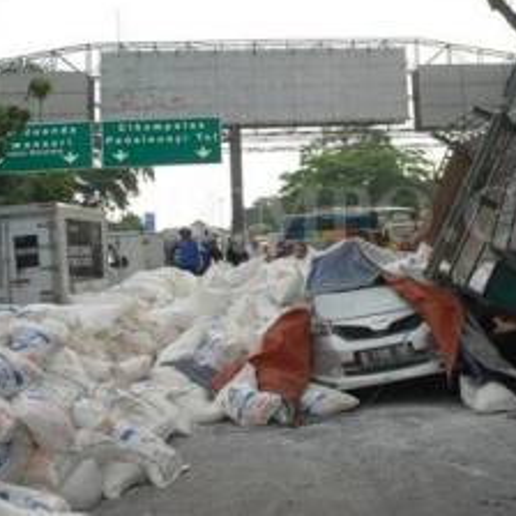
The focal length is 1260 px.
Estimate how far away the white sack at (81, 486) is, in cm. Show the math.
Opposite edges: (84, 458), (84, 509)
Physical size ≈ 24.5 cm
Size in the image = 509 − 458 = 51 px
Distance from the camera = focal length × physical size ÷ size in the image = 1260 × 24.5 ÷ 51 = 605.3 cm
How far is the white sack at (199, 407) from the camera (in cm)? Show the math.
Opposite edges: (192, 386), (220, 421)
Physical size ≈ 31.4 cm
Size in the image = √((220 − 192)² + (421 − 386)²) = 45 px
Distance from the camera = focal length × physical size ÷ size in the image = 1260 × 31.4 ÷ 45 = 879.2 cm
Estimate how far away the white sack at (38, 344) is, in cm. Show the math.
Opposite edges: (11, 327), (56, 352)
Physical size ≈ 30.8 cm
Size in the image = √((56 − 11)² + (352 − 327)²) = 51 px
Distance from the camera = focal length × physical size ÷ size in the image = 1260 × 30.8 ÷ 51 = 760.9 cm
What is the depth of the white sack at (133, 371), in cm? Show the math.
Opposite edges: (114, 375), (153, 362)
Physical size ≈ 31.8 cm
Size in the image = √((153 − 114)² + (375 − 362)²) = 41 px
Distance from the camera = focal length × physical size ÷ size in the image = 1260 × 31.8 ÷ 41 = 977.3 cm
